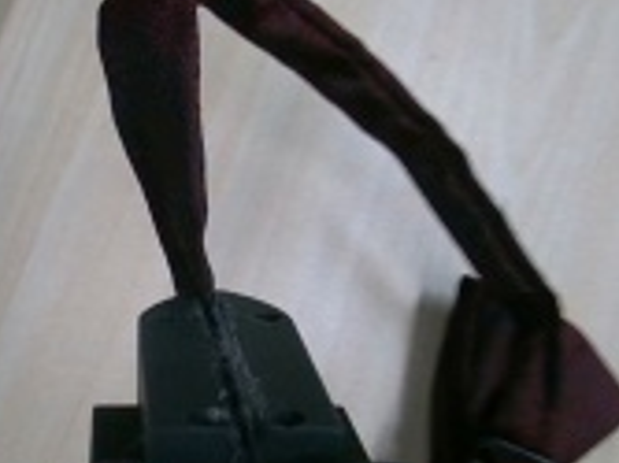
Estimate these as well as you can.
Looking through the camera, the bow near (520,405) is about 0.201 meters away.
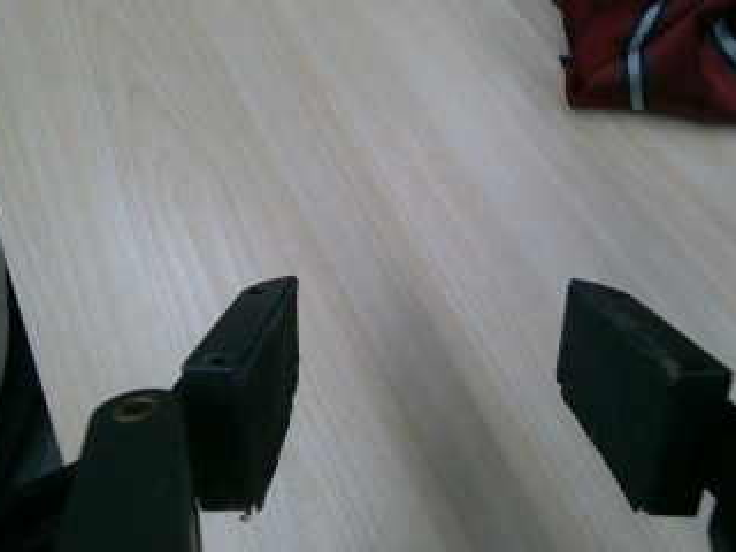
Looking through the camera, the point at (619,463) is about 0.080 meters away.
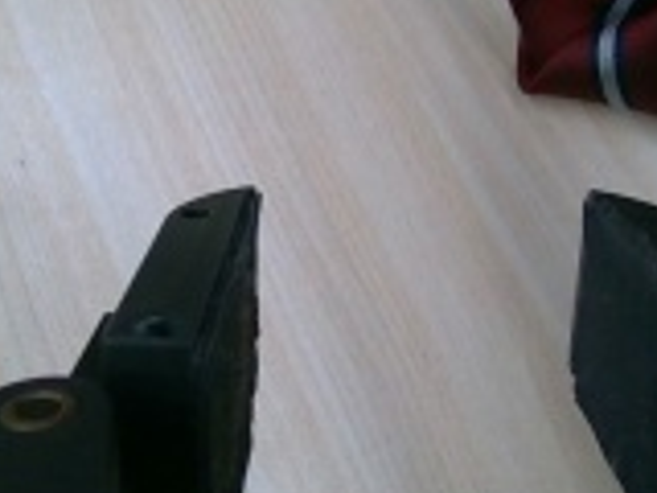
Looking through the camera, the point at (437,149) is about 0.202 meters away.
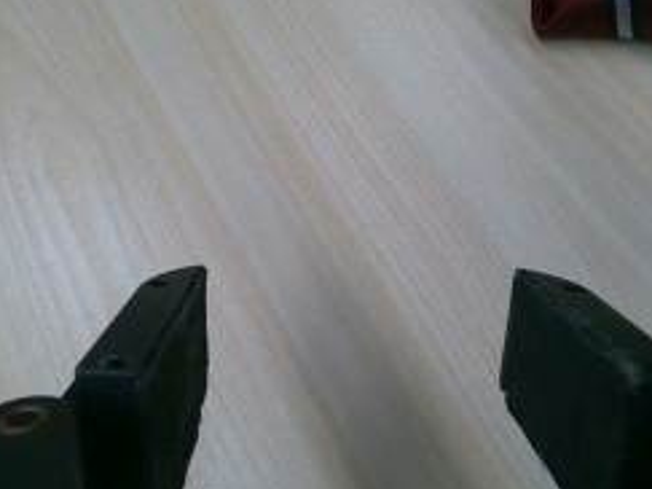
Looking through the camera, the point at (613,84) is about 0.163 meters away.
